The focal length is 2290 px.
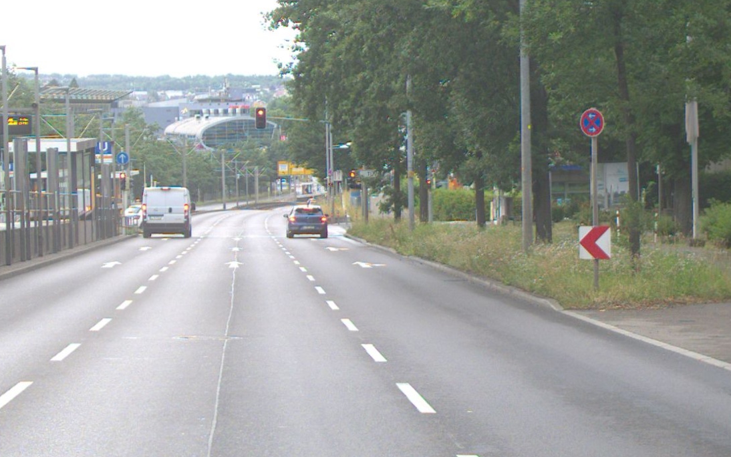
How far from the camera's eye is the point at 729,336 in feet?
90.7

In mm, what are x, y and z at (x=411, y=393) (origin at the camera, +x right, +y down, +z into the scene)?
(387, 1387, 19342)

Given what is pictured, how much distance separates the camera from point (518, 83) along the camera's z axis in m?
47.9

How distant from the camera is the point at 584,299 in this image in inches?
1370

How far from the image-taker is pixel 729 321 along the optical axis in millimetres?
30423

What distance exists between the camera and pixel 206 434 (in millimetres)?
15792

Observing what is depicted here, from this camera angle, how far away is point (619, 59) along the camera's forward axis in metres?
38.3

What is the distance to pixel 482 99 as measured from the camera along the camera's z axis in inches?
1909

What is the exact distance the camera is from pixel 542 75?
43956 mm

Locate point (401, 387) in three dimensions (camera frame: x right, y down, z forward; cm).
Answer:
(32, 138, 2005)

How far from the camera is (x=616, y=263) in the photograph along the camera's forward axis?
3832 cm

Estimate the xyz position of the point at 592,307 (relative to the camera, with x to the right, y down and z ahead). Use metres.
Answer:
(3.36, 1.17, 34.13)

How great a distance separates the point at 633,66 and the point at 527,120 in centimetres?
860
